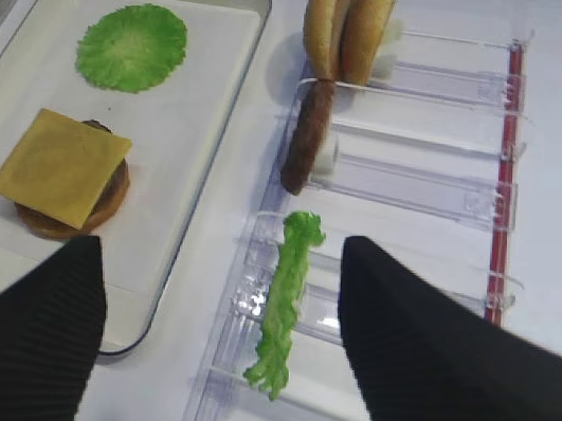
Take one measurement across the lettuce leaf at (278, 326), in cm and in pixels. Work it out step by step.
Physical size ≈ 10.8 cm
Edge pixels: (262, 390), (309, 213)
Size in the image = sqrt((309 - 262)^2 + (390 - 213)^2) = 183 px
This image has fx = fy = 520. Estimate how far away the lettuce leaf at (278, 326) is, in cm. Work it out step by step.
Depth = focal length * physical size / size in the image = 520 * 10.8 / 183 = 30.7 cm
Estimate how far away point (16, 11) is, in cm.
59.2
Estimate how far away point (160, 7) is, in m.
0.553
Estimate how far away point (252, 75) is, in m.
0.496
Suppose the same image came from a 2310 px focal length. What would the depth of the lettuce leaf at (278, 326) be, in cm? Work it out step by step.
Depth = focal length * physical size / size in the image = 2310 * 10.8 / 183 = 136.3 cm
